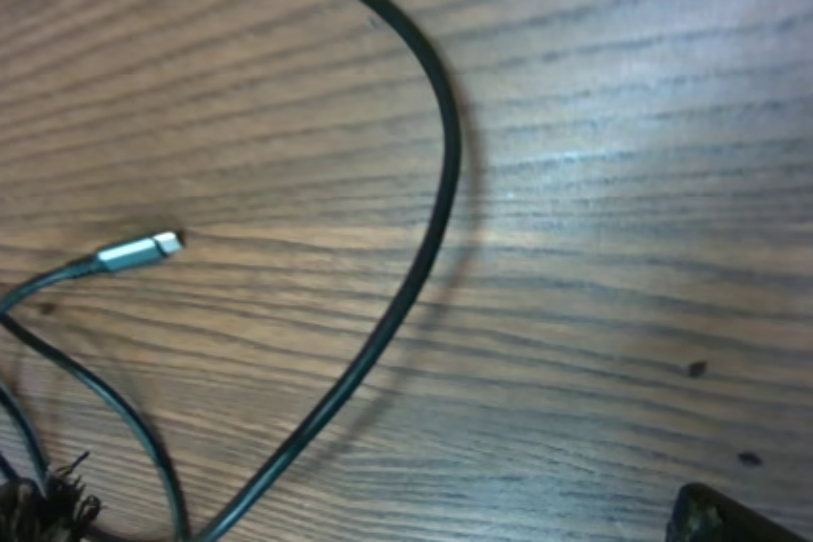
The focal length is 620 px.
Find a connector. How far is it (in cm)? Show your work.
Pixel: (136, 254)
Endpoints: (99, 263), (180, 243)
Size in pixels = √((180 - 99)² + (263 - 243)²) = 83 px
Real size ≈ 3.0 cm
Distance = focal length · real size / size in pixels = 620 · 3.0 / 83 = 22.4 cm
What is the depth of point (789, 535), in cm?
7.6
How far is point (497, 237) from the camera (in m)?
0.175
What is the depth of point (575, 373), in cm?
17.3
